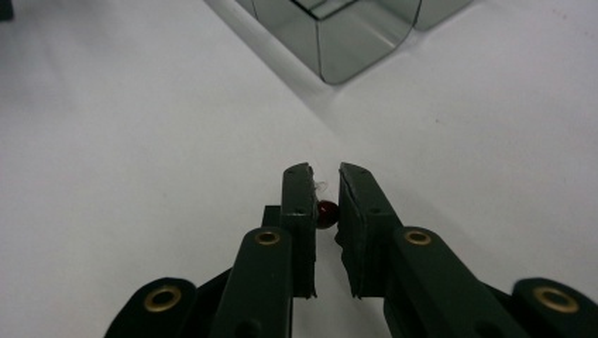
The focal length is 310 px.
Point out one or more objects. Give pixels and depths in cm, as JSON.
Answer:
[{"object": "small dark red bead", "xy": [325, 213], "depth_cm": 9.3}]

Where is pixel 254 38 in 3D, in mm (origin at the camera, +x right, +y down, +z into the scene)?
(-27, -79, 185)

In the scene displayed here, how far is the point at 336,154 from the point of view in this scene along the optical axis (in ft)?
0.458

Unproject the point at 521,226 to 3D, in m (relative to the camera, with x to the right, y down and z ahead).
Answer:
(0.084, 0.022, 0.115)

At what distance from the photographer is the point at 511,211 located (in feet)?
0.388

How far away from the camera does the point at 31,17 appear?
224 mm

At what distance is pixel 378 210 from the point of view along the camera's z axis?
7.3cm

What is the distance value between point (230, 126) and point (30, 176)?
4.09 inches

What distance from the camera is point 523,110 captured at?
13.9 cm

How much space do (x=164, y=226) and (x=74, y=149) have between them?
7.3 centimetres

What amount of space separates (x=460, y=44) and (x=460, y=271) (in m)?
0.148

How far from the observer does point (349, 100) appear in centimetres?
15.4

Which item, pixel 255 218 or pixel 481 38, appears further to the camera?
pixel 481 38

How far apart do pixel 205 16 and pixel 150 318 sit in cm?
20.1

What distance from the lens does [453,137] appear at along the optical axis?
13.7cm

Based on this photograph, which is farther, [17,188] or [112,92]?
[112,92]

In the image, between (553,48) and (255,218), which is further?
(553,48)

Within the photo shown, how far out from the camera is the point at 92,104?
6.81 inches
